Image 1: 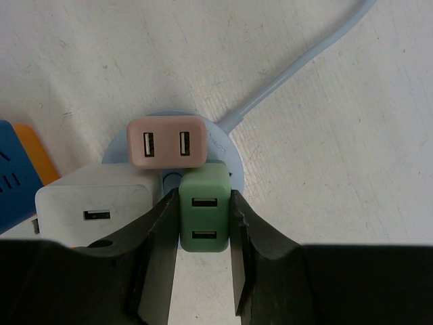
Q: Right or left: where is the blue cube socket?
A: left
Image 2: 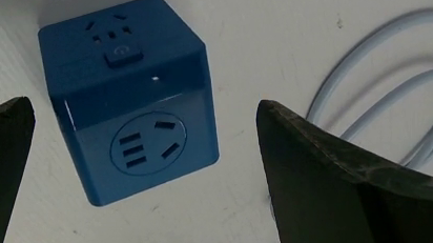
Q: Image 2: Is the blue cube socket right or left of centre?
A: left
